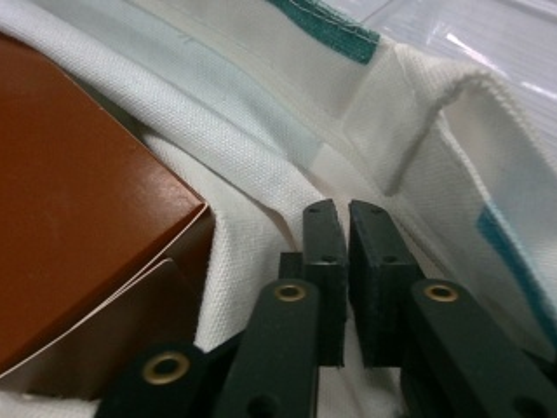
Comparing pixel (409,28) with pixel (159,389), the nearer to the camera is pixel (159,389).
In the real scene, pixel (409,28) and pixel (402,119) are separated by 13 centimeters, point to point.
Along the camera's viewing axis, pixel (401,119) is 9 centimeters out.
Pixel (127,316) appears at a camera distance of 9 centimeters.
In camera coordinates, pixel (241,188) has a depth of 10 centimeters.
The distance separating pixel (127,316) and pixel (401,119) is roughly 8 centimeters.
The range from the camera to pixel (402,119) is 9 centimeters.
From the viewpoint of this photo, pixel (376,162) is 11 centimeters away.
